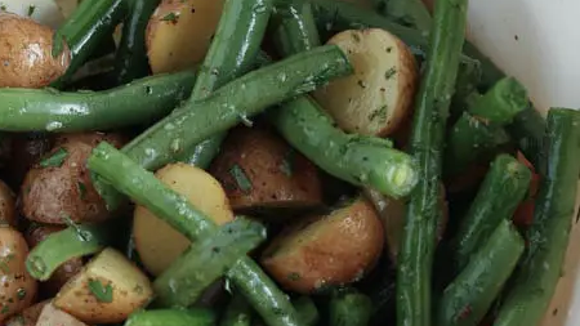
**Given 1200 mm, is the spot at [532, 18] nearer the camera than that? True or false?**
True.

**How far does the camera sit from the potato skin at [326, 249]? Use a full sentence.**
The potato skin at [326, 249] is at a depth of 475 mm.

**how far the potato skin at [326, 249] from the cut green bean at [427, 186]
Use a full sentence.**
Taking depth into account, the potato skin at [326, 249] and the cut green bean at [427, 186] are 29 mm apart.

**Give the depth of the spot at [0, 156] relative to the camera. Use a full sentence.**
The camera depth at the spot at [0, 156] is 511 mm.

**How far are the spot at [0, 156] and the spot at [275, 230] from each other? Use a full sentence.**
The estimated distance from the spot at [275, 230] to the spot at [0, 156] is 72 mm.

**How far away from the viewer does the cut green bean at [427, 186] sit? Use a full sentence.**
The cut green bean at [427, 186] is at a depth of 480 mm.

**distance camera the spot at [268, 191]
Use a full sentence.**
The spot at [268, 191] is at a depth of 486 mm.

